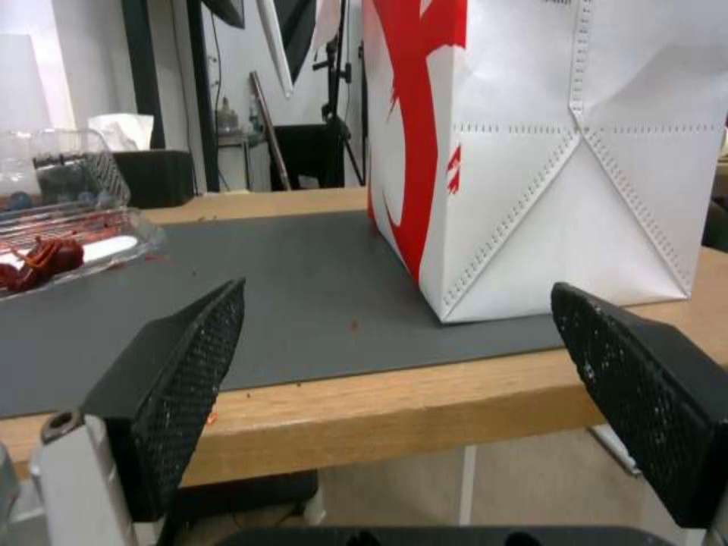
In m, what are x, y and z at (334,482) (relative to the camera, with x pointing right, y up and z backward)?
(-0.100, -0.521, -1.211)

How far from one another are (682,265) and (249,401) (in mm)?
286

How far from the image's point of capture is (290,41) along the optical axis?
1233mm

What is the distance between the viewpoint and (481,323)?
24.2 centimetres

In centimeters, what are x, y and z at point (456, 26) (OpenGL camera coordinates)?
(5.1, 10.2, -20.2)

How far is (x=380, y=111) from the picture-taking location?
0.336 meters

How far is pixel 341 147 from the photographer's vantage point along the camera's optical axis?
243.2 cm

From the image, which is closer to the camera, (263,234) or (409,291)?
(409,291)

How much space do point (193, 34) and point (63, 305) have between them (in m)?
1.072

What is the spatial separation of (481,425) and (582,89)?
16.1cm

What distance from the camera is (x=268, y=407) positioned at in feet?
0.583

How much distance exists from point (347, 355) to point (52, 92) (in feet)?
2.635

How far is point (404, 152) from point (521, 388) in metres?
0.162

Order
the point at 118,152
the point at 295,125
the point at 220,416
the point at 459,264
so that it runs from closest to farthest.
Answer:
the point at 220,416 < the point at 459,264 < the point at 118,152 < the point at 295,125

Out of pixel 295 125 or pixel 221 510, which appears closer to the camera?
pixel 221 510

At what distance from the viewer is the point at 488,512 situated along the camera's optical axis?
110.2cm

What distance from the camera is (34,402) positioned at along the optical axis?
19.5 cm

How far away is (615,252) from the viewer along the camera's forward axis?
241mm

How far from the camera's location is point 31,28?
2.238 ft

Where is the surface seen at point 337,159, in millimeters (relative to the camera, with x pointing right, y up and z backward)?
(-180, 560, -2426)

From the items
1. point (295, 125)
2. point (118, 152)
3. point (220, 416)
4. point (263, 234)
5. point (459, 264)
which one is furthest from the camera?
point (295, 125)

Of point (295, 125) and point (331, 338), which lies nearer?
point (331, 338)

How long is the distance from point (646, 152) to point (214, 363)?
265 mm
